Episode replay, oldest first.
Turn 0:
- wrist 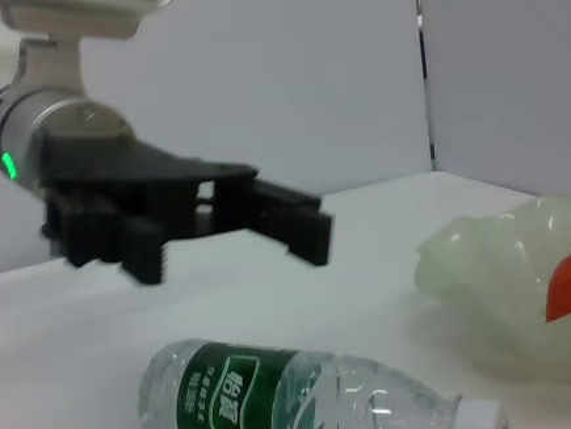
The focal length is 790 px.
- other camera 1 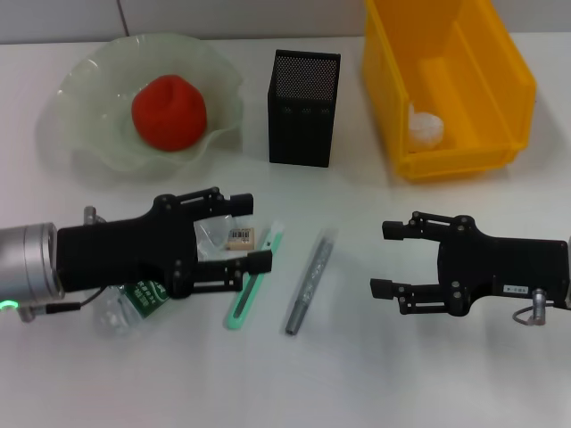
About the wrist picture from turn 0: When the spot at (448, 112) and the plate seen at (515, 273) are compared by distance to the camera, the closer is the plate seen at (515, 273).
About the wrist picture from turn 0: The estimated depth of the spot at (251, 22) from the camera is 86.1cm.
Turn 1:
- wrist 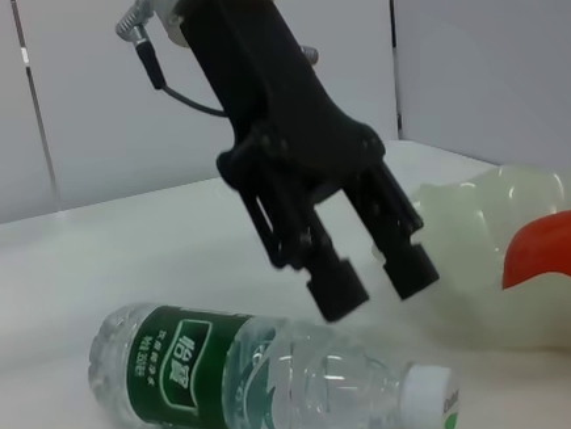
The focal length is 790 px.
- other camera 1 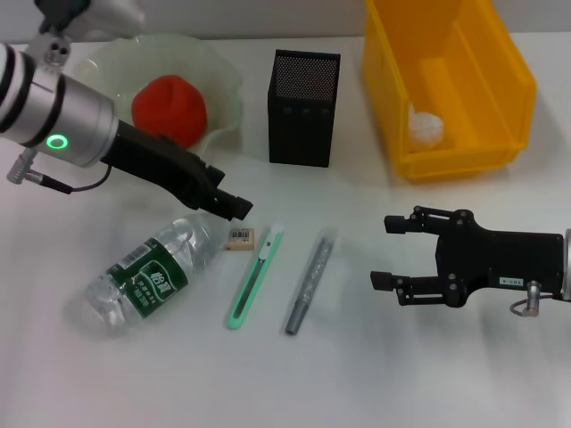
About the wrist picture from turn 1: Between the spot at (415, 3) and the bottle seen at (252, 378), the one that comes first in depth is the bottle seen at (252, 378).
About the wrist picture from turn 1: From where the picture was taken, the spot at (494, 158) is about 80.6cm away.
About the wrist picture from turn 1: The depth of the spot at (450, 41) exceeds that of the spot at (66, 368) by 34.4cm.
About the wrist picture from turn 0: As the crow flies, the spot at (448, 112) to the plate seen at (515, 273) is 39.2cm.
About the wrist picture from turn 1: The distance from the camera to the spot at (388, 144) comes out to 94.0cm.
